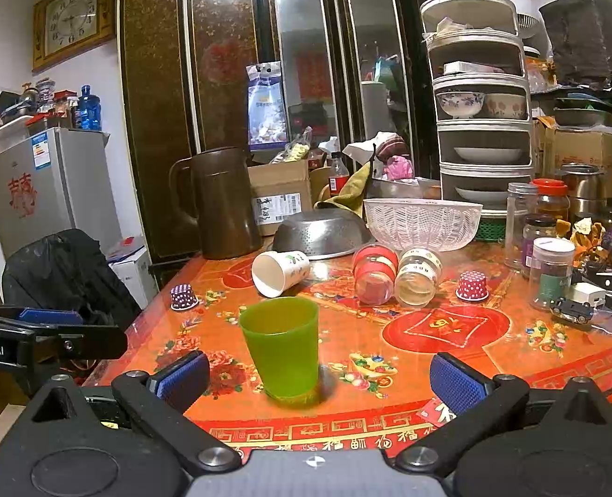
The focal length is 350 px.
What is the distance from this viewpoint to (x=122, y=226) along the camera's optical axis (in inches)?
72.44

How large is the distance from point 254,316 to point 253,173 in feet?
2.059

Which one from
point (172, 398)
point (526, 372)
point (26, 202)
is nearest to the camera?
point (172, 398)

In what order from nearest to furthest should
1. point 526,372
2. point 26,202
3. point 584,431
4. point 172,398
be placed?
point 584,431
point 172,398
point 526,372
point 26,202

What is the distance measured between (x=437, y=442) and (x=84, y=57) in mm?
2358

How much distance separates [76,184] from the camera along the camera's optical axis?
52.80 inches

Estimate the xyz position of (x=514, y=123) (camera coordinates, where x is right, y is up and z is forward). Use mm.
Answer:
(420, 264, 583)

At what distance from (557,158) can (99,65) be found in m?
2.272

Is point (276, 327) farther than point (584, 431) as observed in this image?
Yes

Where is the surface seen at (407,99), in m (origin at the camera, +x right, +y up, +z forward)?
(0.413, 0.626, 1.312)

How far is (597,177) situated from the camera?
0.488m

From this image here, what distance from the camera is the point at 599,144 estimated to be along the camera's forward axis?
673mm

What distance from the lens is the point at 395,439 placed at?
0.244 m

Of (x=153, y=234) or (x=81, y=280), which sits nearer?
(x=81, y=280)

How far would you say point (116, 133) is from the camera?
67.45 inches

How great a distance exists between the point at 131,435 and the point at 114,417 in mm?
30

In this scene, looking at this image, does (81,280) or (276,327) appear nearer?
(276,327)

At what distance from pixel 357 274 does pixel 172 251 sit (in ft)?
3.795

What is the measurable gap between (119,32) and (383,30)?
3.680ft

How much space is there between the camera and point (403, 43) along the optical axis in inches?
48.33

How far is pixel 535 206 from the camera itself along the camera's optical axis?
0.480m

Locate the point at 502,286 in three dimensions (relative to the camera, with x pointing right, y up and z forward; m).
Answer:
(0.301, -0.055, 0.469)

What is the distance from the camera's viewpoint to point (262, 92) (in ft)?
4.084
